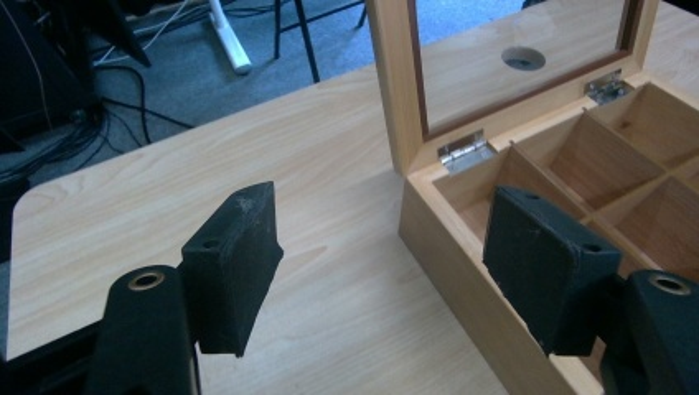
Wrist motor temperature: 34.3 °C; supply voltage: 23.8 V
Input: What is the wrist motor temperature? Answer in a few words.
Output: 34.3 °C
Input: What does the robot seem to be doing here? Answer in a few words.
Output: Working near an open wooden box
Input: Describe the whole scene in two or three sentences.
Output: A black two-fingered gripper is held open above a light wood-effect table. On the right is an open wooden box with empty compartments and a lid with a clear window. Behind the table there is a blue-grey carpet with dark cables and some furniture legs.
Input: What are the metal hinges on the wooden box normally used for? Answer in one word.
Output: Pivoting
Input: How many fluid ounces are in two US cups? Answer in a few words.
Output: 16 US fluid ounces
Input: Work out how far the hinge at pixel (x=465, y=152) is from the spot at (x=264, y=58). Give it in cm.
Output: The Euclidean distance from the hinge at pixel (x=465, y=152) to the spot at (x=264, y=58) measures 139.1cm.
